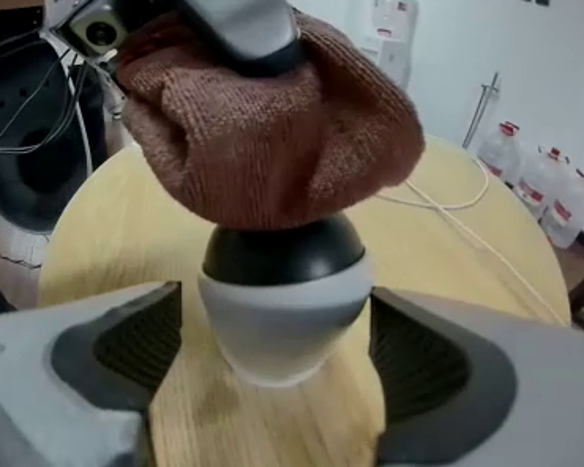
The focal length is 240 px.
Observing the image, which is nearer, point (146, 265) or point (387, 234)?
point (146, 265)

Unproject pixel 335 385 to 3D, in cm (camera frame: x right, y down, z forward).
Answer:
(2.6, 9.1, 13.8)

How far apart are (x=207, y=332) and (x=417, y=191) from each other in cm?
26.3

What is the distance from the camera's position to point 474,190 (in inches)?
11.19

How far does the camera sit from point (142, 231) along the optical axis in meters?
0.200

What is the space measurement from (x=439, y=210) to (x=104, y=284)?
1.086ft

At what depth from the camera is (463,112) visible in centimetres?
138.3

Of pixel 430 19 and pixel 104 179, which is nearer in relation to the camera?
pixel 104 179

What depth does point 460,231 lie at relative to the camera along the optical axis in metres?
0.232

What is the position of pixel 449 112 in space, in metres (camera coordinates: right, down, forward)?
(1.181, -0.814, 1.453)

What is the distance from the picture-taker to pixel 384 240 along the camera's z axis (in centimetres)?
21.9

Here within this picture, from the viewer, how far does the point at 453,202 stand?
0.864ft

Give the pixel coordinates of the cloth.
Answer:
[272, 122]

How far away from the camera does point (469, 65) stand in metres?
1.178

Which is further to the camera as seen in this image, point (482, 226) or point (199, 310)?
point (482, 226)

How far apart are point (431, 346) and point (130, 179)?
31.2cm

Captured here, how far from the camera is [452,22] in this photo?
3.555 ft
